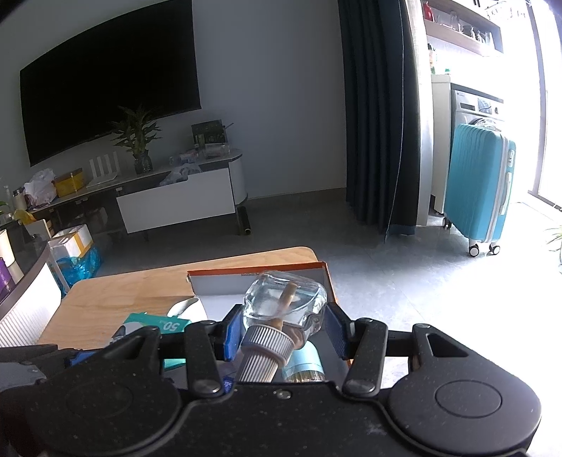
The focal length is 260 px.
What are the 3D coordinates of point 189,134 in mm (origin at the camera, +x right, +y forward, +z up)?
(-555, 1480, 582)

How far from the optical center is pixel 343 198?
1771 millimetres

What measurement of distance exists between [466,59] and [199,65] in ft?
7.18

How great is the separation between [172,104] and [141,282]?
125.7 cm

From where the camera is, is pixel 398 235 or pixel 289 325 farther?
pixel 398 235

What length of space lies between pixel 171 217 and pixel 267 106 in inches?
33.81

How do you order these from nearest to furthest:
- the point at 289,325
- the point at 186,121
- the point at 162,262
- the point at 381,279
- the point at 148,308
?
the point at 289,325 → the point at 148,308 → the point at 381,279 → the point at 162,262 → the point at 186,121

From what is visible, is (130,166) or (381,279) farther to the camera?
(130,166)

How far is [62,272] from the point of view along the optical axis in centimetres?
102.6

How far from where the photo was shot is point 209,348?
0.242 ft

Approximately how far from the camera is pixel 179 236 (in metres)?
1.51

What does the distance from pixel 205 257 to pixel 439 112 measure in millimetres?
1573

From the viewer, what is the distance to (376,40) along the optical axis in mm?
945

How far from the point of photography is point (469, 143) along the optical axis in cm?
100.4

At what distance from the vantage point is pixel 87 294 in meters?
0.45

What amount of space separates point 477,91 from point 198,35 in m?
1.73

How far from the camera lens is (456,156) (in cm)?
115.6

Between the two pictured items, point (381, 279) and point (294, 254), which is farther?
point (381, 279)

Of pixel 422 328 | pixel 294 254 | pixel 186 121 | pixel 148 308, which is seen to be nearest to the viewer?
pixel 422 328

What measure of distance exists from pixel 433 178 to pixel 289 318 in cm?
171.3

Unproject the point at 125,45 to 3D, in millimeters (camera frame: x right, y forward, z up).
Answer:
(-929, 1101, 1123)

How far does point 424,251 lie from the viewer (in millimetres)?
1148

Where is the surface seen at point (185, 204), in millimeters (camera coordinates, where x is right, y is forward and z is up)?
(-459, 1218, 122)
